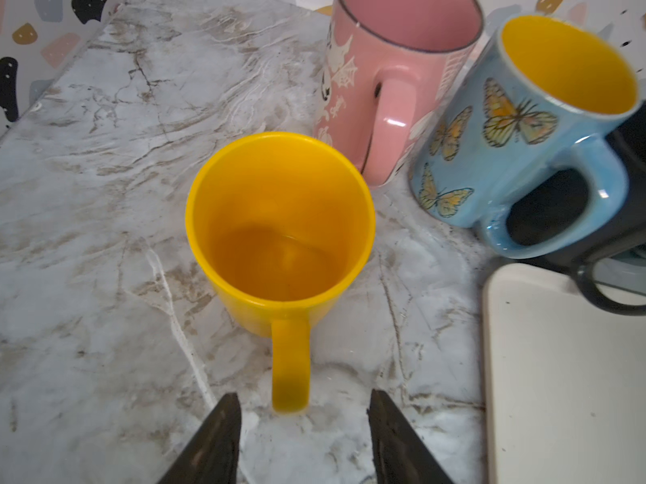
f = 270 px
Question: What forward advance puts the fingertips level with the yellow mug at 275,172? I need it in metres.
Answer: 0.086

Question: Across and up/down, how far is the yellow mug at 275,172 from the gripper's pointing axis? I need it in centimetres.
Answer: left by 1.5 and up by 5.9

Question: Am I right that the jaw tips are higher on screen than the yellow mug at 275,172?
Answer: no

